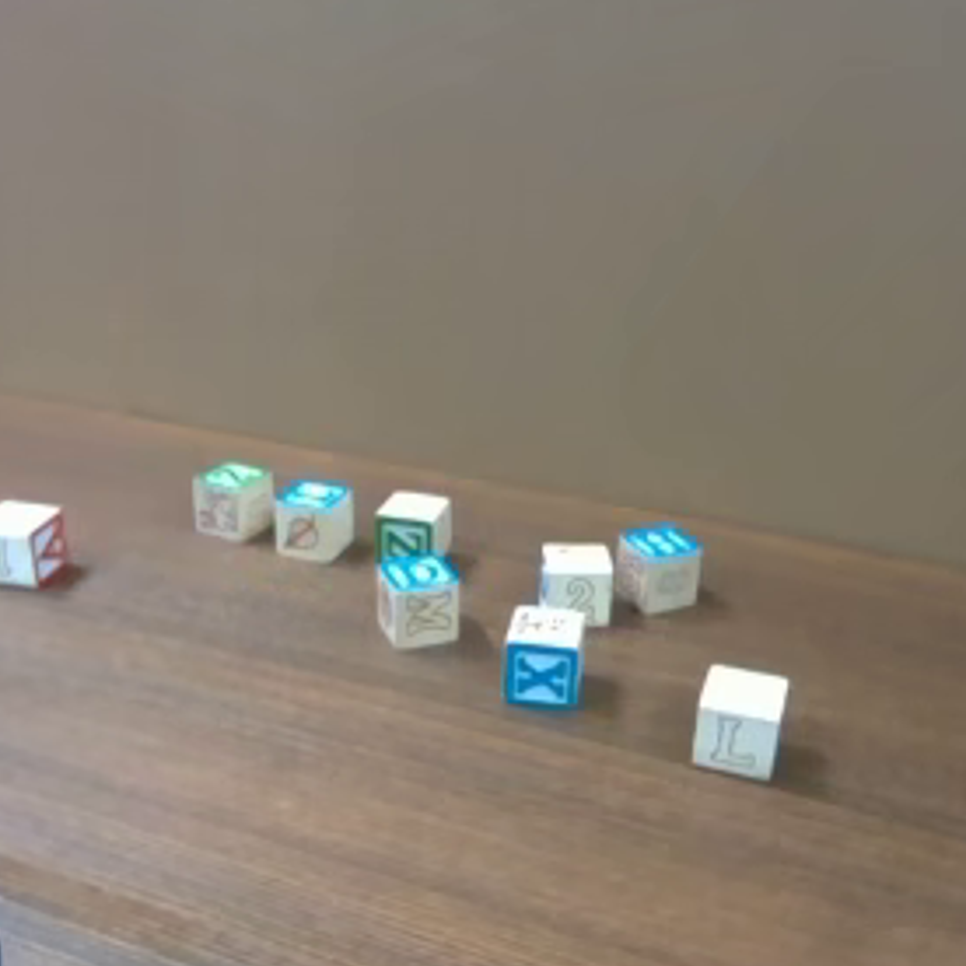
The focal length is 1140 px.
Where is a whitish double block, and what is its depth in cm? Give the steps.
Location: (421, 586)
Edge pixels: (420, 558), (420, 645)
Size in pixels = 645 − 558 = 87 px
Actual size ≈ 3.9 cm
Depth = focal length × actual size ÷ size in pixels = 1140 × 3.9 ÷ 87 = 51.1 cm
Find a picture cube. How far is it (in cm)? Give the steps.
Location: (740, 705)
Edge pixels: (730, 771), (747, 674)
Size in pixels = √((747 − 730)² + (771 − 674)²) = 98 px
Actual size ≈ 3.7 cm
Depth = focal length × actual size ÷ size in pixels = 1140 × 3.7 ÷ 98 = 43.0 cm
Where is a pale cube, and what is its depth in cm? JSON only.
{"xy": [575, 565], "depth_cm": 52.3}
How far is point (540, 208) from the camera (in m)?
0.608
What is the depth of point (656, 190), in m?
0.584
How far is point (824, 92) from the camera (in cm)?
53.9
